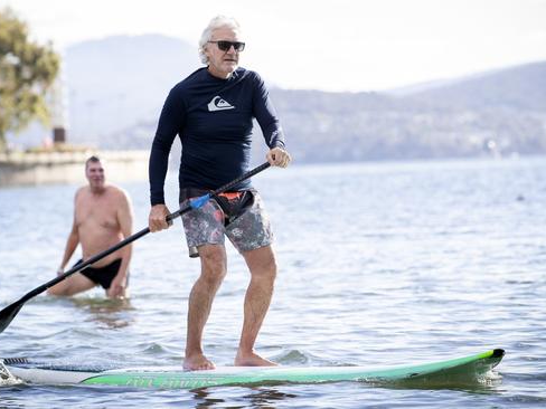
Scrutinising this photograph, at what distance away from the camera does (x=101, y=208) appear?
992 inches

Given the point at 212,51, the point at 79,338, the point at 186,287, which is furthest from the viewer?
the point at 186,287

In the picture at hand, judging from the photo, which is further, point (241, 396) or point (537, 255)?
point (537, 255)

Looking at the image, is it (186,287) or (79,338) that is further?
(186,287)

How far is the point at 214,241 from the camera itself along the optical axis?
1510cm

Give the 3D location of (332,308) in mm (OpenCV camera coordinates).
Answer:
(649, 1135, 24622)

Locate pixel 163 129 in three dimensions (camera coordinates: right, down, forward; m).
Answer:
(-0.72, -0.50, 14.97)

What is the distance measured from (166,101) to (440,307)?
9.60 m

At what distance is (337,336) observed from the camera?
20.5 m

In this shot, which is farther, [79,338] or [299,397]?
[79,338]

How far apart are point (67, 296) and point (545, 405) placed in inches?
530

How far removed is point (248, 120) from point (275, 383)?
2.05 m

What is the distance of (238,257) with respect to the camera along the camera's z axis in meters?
40.7

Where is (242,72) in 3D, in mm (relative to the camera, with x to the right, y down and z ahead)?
(-206, -886, 15163)

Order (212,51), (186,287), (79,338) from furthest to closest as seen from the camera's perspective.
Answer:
(186,287)
(79,338)
(212,51)

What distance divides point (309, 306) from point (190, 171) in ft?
33.1

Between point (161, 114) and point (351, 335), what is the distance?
234 inches

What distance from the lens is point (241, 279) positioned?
31934 mm

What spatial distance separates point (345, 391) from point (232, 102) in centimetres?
218

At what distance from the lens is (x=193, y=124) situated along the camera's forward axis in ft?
49.2

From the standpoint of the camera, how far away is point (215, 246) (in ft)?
49.6

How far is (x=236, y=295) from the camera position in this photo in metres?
28.1

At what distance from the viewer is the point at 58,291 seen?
26.7 metres
